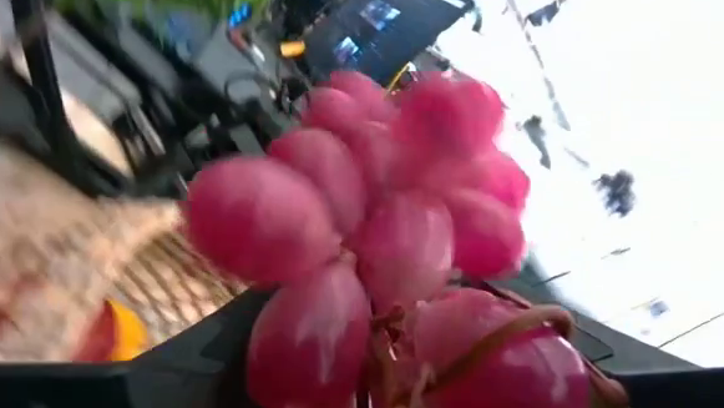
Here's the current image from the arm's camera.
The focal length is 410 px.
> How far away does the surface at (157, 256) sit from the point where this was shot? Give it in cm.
40.0 cm
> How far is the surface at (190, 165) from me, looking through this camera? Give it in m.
0.413 m
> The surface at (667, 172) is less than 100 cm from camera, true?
No
